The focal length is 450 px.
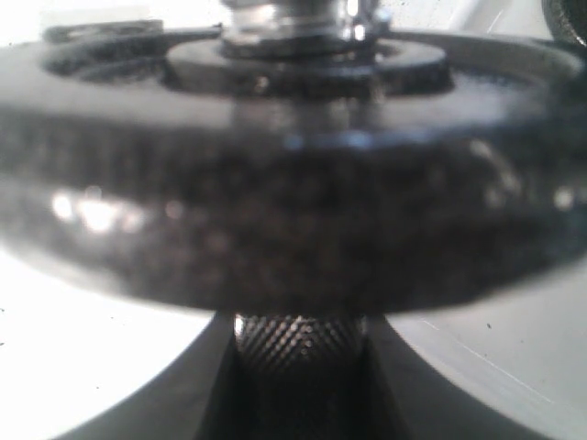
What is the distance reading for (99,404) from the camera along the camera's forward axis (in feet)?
0.710

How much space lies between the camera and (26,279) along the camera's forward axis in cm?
23.3

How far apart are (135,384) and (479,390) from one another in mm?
154

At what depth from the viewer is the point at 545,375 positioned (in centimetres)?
18.2

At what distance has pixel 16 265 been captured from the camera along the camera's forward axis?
23.6cm

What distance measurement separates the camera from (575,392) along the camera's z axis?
0.180 metres

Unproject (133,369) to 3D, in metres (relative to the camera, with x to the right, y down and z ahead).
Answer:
(-0.076, 0.081, 0.217)

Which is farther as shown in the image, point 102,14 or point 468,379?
point 102,14

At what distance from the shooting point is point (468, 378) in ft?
0.611

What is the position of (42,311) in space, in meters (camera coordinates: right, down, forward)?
(-0.125, 0.056, 0.229)

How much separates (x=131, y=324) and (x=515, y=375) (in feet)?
0.566

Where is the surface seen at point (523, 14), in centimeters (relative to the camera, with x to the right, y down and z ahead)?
(11.2, -9.0, 22.1)

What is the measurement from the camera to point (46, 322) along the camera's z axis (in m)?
0.227

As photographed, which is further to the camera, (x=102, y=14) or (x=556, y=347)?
(x=102, y=14)

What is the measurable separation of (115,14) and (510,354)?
0.265m

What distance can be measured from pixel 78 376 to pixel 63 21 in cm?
19.6

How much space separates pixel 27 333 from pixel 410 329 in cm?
18.6

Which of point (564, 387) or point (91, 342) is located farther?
point (91, 342)

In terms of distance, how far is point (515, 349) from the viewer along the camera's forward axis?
0.606 feet

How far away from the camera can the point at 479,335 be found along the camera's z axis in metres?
0.187
